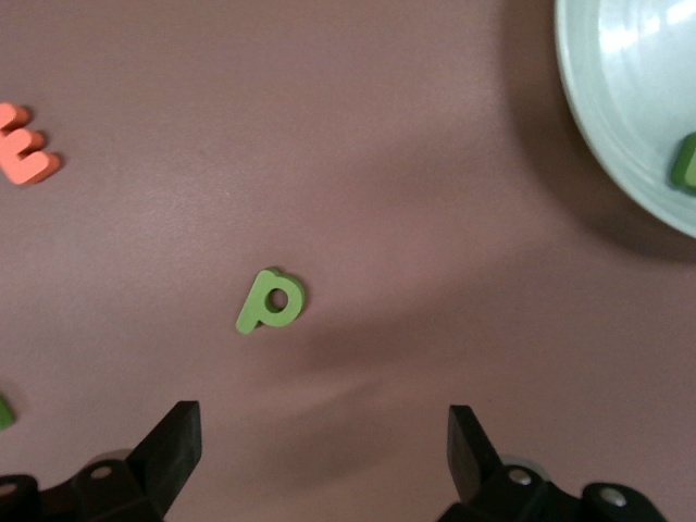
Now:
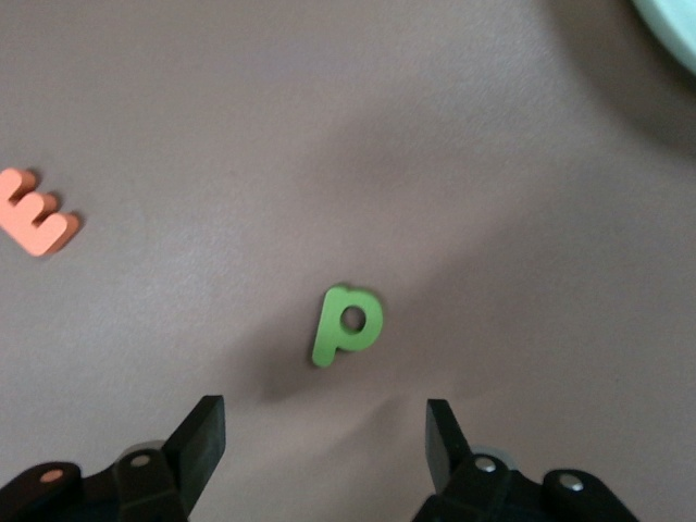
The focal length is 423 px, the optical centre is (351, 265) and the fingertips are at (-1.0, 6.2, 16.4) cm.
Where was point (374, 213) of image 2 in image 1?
[316, 214]
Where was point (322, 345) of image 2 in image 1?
[246, 315]
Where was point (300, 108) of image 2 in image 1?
[272, 110]
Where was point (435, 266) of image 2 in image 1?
[358, 271]
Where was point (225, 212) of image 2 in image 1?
[189, 184]
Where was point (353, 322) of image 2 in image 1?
[277, 302]
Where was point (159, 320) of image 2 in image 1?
[113, 262]
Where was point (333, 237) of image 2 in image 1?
[276, 227]
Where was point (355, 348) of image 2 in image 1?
[273, 324]
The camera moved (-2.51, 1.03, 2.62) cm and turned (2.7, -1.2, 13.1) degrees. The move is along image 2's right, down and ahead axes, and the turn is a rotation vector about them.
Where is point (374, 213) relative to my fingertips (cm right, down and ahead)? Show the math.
Match in image 1: (316, 214)
Lens distortion: small
Corrected for the turn = (316, 214) rotated by (-2.7, 1.2, -13.1) degrees = (317, 242)
Shift in x = 317 − 374 = -57 px
Pixels from centre = 317 − 351 = -34 px
Depth = (focal length × move right − pixels from centre × move ahead) / shift = (423 × (-2.51) − (-34) × 2.62) / (-57) = (-1061.73 − (-89.08)) / (-57) = -972.65 / (-57) = 17.1 cm
Right of the camera = (x − centre x) × depth / focal length = (374 − 351) × 17.1 / 423 = 0.9 cm
Down from the camera = (y − centre y) × depth / focal length = (213 − 265) × 17.1 / 423 = -2.1 cm
Offset = (right, down, depth) − fingertips = (0.9, -2.1, 17.1) − (-1.0, 6.2, 16.4) = (1.9, -8.3, 0.7) cm
Between the fingers? no
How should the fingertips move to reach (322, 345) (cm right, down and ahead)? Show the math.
Match in image 1: (246, 315)
Lens distortion: small
Corrected for the turn = (246, 315) rotated by (-2.7, 1.2, -13.1) degrees = (271, 357)
Shift in x = 271 − 322 = -51 px
Pixels from centre = 271 − 351 = -80 px
Depth = (focal length × move right − pixels from centre × move ahead) / shift = (423 × (-2.51) − (-80) × 2.62) / (-51) = (-1061.73 − (-209.6)) / (-51) = -852.13 / (-51) = 16.7 cm
Right of the camera = (x − centre x) × depth / focal length = (322 − 351) × 16.7 / 423 = -1.1 cm
Down from the camera = (y − centre y) × depth / focal length = (345 − 265) × 16.7 / 423 = 3.2 cm
Offset = (right, down, depth) − fingertips = (-1.1, 3.2, 16.7) − (-1.0, 6.2, 16.4) = (-0.1, -3.0, 0.3) cm
Between the fingers? no
